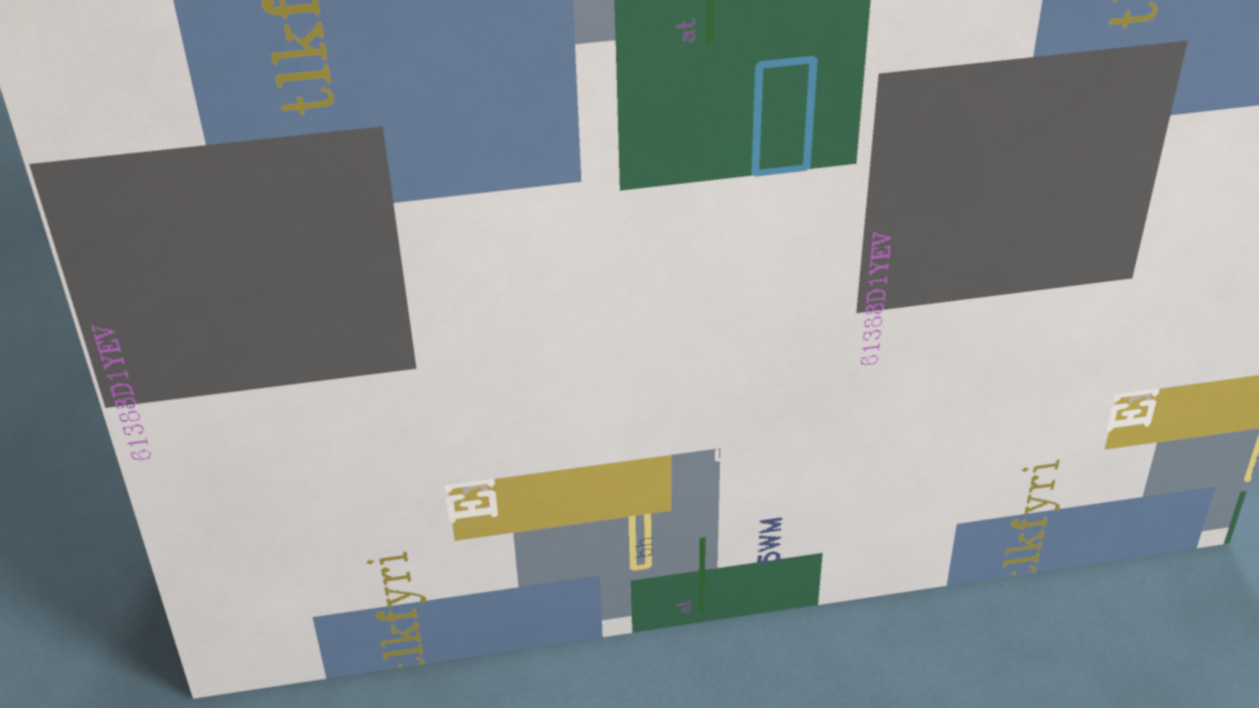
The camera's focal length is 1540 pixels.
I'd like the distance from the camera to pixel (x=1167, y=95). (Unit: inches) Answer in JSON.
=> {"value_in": 9.6}
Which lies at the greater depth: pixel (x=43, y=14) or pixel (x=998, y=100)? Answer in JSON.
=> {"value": "pixel (x=998, y=100)"}
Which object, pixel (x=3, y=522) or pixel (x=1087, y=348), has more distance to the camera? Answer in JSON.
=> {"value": "pixel (x=3, y=522)"}
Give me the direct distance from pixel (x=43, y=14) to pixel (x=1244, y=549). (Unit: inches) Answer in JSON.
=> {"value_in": 9.8}
